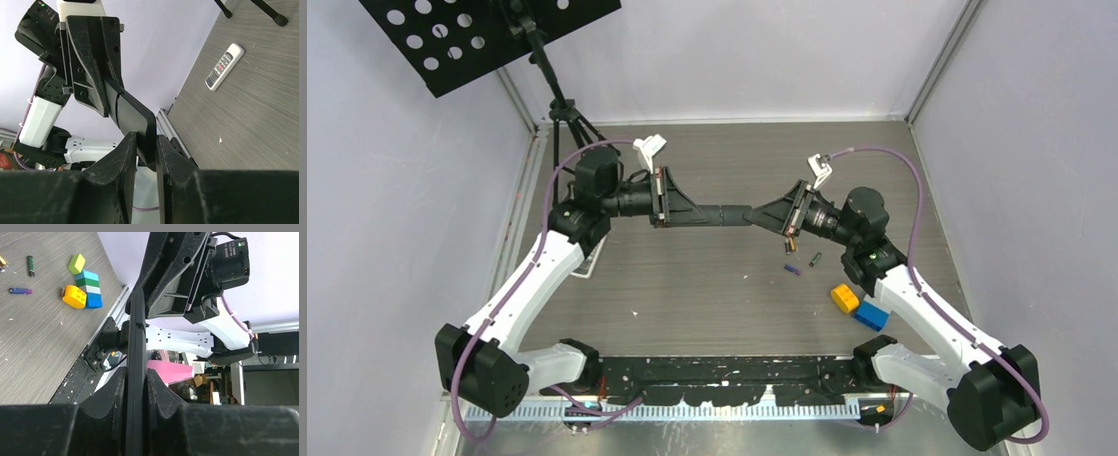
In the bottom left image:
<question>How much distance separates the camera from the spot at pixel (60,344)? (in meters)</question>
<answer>0.47 m</answer>
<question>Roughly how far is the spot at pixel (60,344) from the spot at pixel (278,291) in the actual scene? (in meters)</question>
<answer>0.73 m</answer>
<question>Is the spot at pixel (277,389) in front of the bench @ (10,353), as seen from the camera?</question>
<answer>Nope</answer>
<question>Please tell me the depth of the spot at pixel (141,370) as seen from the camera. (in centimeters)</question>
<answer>12 cm</answer>
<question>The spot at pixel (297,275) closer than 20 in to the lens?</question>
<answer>Nope</answer>
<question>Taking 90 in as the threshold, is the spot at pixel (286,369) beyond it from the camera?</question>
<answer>Yep</answer>
